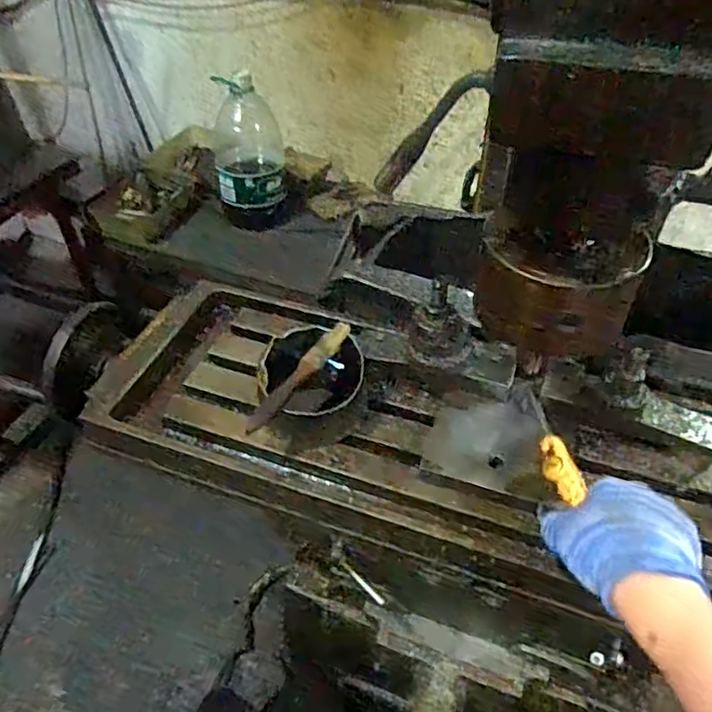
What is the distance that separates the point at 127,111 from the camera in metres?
2.048

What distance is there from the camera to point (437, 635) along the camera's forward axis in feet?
2.075

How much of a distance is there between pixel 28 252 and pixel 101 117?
54.7 cm

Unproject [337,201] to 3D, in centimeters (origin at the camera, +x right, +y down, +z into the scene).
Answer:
(-4.9, -41.3, 162.9)

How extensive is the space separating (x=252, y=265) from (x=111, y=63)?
0.930 m

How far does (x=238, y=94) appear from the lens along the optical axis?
142.3cm

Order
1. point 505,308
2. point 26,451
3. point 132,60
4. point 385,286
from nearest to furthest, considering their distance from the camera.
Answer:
1. point 505,308
2. point 385,286
3. point 26,451
4. point 132,60

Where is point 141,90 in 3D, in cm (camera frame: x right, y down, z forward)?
(-70.7, -87.6, 200.3)

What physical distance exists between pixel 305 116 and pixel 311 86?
9.2 centimetres

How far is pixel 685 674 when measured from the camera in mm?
341

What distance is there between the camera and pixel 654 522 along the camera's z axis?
16.69 inches

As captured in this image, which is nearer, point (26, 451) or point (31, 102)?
point (26, 451)

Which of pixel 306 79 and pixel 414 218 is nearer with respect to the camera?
pixel 414 218

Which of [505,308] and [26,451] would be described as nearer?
[505,308]

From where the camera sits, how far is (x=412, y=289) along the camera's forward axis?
71.1cm

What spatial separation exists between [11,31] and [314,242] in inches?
42.19

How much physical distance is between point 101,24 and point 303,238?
1.004m

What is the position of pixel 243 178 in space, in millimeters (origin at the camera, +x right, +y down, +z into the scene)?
(-286, -450, 1539)

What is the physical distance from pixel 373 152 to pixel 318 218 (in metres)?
0.301

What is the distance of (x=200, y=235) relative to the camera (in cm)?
180.1

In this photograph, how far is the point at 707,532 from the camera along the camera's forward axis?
0.527m

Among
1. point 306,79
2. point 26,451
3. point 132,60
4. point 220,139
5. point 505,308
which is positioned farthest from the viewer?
point 132,60

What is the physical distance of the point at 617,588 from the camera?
39.0 cm
